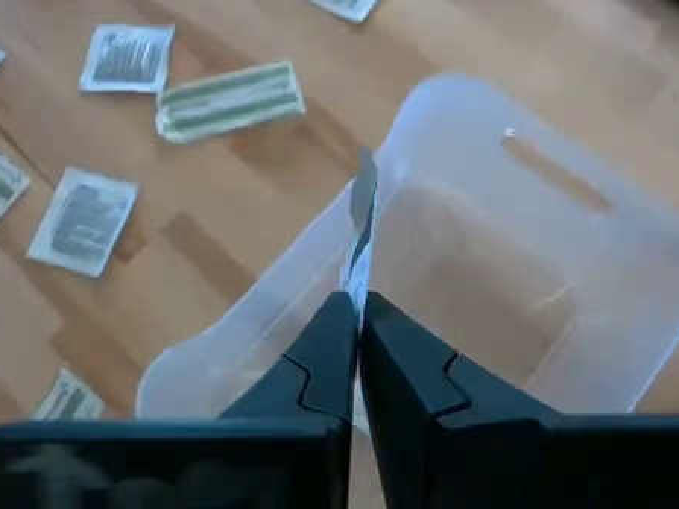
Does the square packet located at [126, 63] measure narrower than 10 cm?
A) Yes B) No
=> A
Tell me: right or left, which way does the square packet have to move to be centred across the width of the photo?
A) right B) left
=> A
